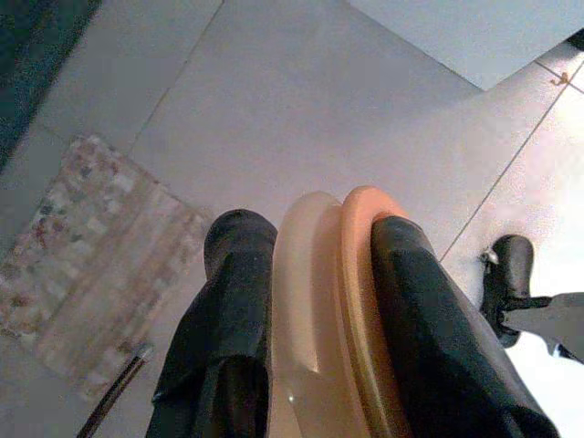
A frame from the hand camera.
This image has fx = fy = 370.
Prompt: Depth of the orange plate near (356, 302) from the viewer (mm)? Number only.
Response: 68

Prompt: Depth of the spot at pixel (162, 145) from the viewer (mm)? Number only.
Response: 687

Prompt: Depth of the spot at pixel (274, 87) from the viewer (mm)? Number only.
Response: 666

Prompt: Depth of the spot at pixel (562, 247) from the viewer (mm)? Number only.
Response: 630

